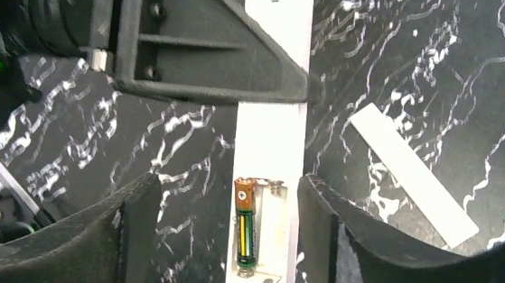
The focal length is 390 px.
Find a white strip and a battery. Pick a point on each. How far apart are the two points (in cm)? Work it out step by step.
White strip: pixel (436, 204), depth: about 35.5 cm
Battery: pixel (245, 186), depth: about 17.8 cm
Offset in the image plane: about 17.8 cm
Depth offset = 35.5 - 17.8 = 17.7 cm
Straight-line distance = sqrt(offset in the image plane^2 + depth offset^2) = sqrt(17.8^2 + 17.7^2) = 25.1 cm
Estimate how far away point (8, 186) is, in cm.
54.1
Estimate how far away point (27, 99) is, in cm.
24.9
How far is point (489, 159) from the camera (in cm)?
35.1
